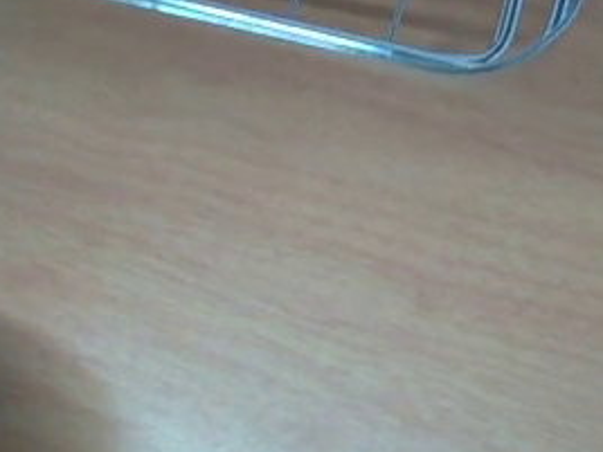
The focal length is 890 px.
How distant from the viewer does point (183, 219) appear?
28.0 centimetres

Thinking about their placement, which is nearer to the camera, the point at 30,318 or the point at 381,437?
the point at 381,437

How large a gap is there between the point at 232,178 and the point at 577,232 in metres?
0.104

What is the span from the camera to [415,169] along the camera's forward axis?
0.874ft

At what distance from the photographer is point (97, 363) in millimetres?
285

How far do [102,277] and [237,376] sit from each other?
0.054m

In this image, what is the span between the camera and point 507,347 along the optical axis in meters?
0.261

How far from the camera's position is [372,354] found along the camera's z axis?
26.8cm

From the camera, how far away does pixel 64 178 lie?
0.288 m

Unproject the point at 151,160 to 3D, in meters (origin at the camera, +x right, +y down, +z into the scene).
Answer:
(-0.048, -0.021, 0.282)

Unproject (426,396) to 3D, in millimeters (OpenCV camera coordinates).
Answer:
(37, 50, 265)

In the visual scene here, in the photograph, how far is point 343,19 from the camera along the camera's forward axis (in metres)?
0.271

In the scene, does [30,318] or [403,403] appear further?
[30,318]

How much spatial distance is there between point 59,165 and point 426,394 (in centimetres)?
13.6

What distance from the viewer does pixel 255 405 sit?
27.5 cm

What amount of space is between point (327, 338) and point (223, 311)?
0.109 ft

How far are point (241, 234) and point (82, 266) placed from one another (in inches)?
2.12

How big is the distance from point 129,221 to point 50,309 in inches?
1.52

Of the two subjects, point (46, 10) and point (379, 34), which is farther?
point (46, 10)

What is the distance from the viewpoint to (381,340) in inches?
10.54

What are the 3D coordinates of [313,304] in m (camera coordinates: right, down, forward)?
(0.004, 0.023, 0.272)
